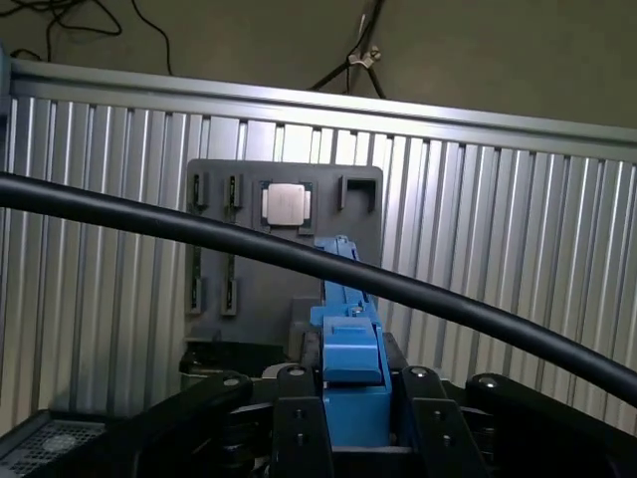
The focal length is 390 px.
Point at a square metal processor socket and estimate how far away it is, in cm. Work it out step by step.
Location: (284, 201)
Opposite edges: (262, 204), (309, 204)
Size in the image = 309 − 262 = 47 px
Actual size ≈ 4.8 cm
Depth = focal length × actual size / size in the image = 390 × 4.8 / 47 = 39.8 cm
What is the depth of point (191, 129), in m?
0.41
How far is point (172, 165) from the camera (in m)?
0.41
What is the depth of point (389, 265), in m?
0.43
